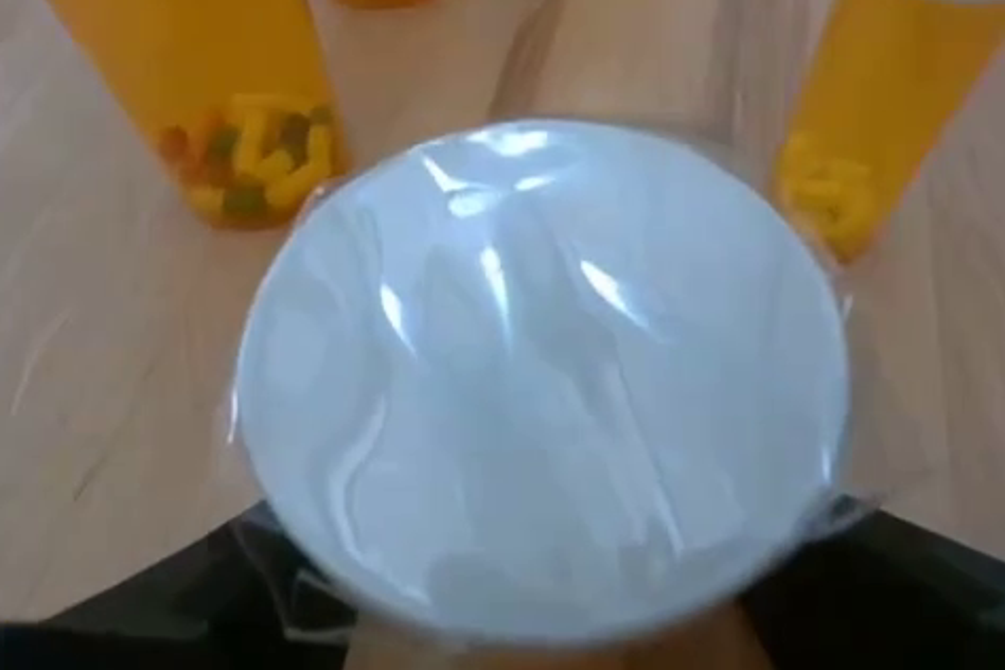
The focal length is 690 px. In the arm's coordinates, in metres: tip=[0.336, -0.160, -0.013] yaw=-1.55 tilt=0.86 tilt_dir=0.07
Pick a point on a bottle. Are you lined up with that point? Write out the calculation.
Bottle: at (543, 378)
Where the gripper would land if lowered vertically: (547, 483)
Offset right in the image: about -0.002 m
Offset up in the image: about -0.002 m
Image right, in the arm's axes = (cos(yaw), sin(yaw)) = (cos(-1.55), sin(-1.55)) = (0.021, -1.000)
Image up, in the arm's axes = (-sin(yaw), cos(yaw)) = (1.000, 0.021)
Move = offset right * image right + offset up * image up = -0.002 * (0.021, -1.000) + (-0.002) * (1.000, 0.021) = (-0.002, 0.002) m
New position = tip + move = (0.336, -0.160) + (-0.002, 0.002) = (0.334, -0.158) m
Length of the move = sqrt((-0.002)^2 + 0.002^2) = 0.003 m
Lined up (within 0.02 m)? 0.003 < 0.02, so yes
